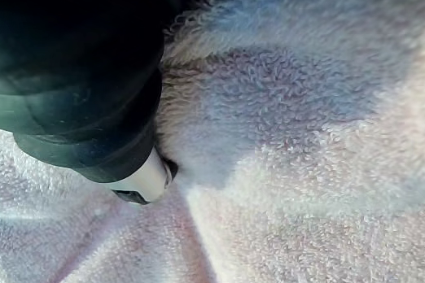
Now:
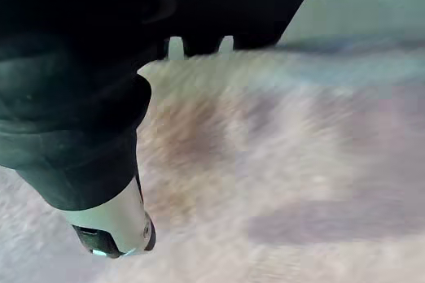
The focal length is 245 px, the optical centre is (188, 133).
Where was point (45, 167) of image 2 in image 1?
on the gripper
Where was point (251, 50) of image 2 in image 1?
moved
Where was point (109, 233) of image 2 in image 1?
on the gripper
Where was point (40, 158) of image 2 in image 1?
on the gripper
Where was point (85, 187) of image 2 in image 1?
on the gripper
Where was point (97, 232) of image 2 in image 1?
on the gripper
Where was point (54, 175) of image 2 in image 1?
on the gripper
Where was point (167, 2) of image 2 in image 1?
on the gripper
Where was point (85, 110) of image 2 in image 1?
on the gripper
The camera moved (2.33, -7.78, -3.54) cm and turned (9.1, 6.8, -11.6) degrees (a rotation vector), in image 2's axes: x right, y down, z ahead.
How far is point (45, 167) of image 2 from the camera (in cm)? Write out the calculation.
In image 1: it moves with the camera, so can't triangulate
Estimated depth ≈ 6.2 cm
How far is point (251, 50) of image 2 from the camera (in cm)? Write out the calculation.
In image 1: it moved, so can't triangulate
Estimated depth ≈ 13.1 cm
